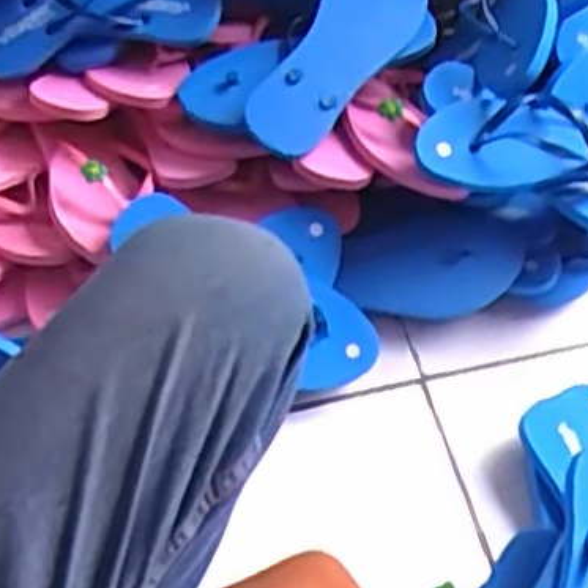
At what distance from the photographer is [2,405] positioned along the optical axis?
0.462 m

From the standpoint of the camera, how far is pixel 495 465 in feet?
2.770

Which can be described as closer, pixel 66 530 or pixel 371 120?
pixel 66 530

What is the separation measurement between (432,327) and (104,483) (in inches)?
19.98

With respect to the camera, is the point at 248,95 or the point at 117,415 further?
the point at 248,95

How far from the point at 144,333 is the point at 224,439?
0.065 m

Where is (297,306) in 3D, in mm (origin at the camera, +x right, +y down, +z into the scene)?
(2, 5, 481)

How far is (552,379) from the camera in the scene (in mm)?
911

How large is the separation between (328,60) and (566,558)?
44.0 cm

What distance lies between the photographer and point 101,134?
0.897 m

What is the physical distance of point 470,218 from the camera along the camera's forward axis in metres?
0.902

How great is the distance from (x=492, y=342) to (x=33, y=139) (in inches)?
18.02

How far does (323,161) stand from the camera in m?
0.860

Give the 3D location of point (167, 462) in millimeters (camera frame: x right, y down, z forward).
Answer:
(-55, 73, 461)

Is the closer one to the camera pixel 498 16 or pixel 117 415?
pixel 117 415

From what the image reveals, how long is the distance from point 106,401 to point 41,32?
0.554m

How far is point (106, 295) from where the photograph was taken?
18.05 inches

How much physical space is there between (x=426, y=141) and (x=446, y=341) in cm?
19.3

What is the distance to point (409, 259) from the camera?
2.965ft

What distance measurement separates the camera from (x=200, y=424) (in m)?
0.467

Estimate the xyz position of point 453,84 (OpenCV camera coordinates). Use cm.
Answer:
(14.4, -18.9, 88.3)
